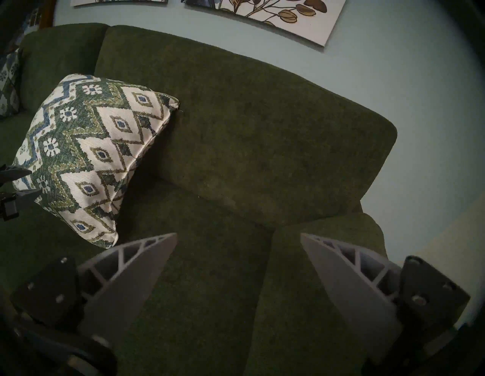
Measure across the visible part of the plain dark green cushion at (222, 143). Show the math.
Real span ~ 43.4 cm
Opposite edges: (199, 195), (261, 62)
Span in the image = sqrt((261 - 199)**2 + (195 - 62)**2) = 147 px
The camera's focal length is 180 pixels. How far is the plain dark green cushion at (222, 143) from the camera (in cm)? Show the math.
Distance = focal length * real span / span in the image = 180 * 43.4 / 147 = 53.1 cm
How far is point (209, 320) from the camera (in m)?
0.373
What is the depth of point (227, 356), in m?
0.329
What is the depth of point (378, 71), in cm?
59.0
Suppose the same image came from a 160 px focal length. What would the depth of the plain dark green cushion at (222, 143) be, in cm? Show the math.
Distance = focal length * real span / span in the image = 160 * 43.4 / 147 = 47.2 cm
